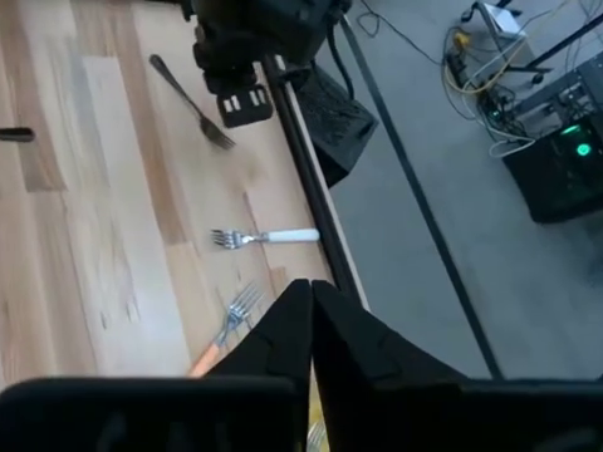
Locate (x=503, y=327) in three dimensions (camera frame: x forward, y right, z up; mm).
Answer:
(2014, 954, -482)

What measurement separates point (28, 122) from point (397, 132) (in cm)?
193.3

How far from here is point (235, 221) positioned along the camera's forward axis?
0.54 meters

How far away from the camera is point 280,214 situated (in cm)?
58.0

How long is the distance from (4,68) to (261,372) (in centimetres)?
55.9

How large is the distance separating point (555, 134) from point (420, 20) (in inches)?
43.56

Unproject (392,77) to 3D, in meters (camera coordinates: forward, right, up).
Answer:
(2.330, 0.503, 0.830)

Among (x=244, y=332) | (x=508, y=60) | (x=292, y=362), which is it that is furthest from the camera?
(x=508, y=60)

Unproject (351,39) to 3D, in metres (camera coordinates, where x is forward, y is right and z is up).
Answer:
(2.257, 0.266, 1.016)

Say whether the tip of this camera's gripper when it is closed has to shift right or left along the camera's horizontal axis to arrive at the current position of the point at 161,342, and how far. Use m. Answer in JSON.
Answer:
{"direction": "left", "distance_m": 0.156}

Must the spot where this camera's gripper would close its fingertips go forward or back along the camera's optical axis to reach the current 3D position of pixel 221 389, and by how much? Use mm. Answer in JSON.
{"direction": "back", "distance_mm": 73}

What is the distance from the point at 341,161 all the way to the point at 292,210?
1.654ft

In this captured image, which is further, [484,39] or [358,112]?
[484,39]

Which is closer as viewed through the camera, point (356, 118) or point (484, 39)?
point (356, 118)

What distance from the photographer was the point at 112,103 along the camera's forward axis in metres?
0.51

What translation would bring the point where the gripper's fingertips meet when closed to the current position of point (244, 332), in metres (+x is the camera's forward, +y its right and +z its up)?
(0.382, -0.072, -0.109)

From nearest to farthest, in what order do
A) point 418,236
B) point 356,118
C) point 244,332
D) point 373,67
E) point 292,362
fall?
point 292,362 → point 244,332 → point 356,118 → point 418,236 → point 373,67

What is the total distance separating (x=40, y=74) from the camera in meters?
0.47

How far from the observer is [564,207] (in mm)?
2365

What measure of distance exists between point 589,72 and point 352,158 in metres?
1.65

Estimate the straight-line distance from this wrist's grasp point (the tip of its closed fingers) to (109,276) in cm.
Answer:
38.9

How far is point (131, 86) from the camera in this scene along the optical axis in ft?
1.74

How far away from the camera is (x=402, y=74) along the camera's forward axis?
2.39m

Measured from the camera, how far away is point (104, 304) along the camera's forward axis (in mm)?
421

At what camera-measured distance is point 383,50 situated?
7.806 ft

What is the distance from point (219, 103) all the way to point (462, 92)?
256.3 cm

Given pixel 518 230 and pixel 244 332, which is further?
pixel 518 230
